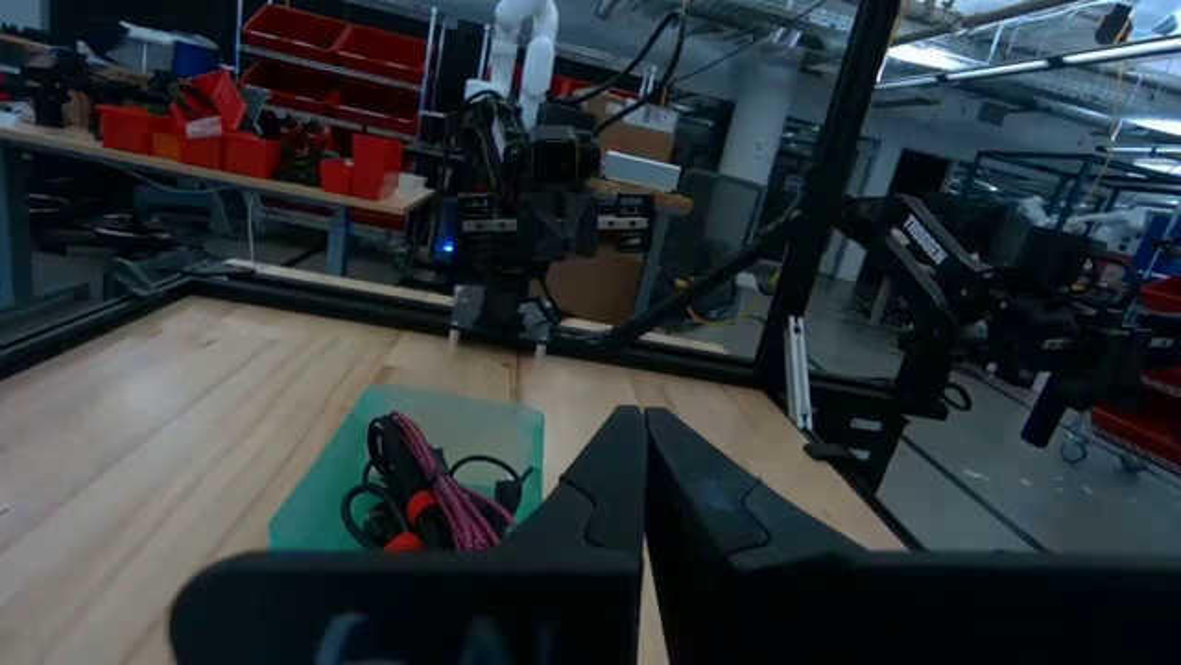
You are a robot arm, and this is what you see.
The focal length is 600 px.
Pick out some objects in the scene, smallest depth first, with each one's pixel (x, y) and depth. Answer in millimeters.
1. pink cable bundle: [471, 531]; 312 mm
2. translucent green plastic bin: [309, 519]; 362 mm
3. black cable bundle: [403, 477]; 368 mm
4. red plastic bin: [246, 154]; 2138 mm
5. red plastic bin: [336, 174]; 2147 mm
6. red plastic bin: [120, 128]; 2163 mm
7. red plastic bin: [377, 161]; 2172 mm
8. red plastic bin: [226, 98]; 2188 mm
9. cardboard box: [650, 132]; 2739 mm
10. red plastic bin: [285, 30]; 3566 mm
11. red plastic bin: [294, 89]; 3620 mm
12. red plastic bin: [364, 48]; 3658 mm
13. red plastic bin: [392, 109]; 3757 mm

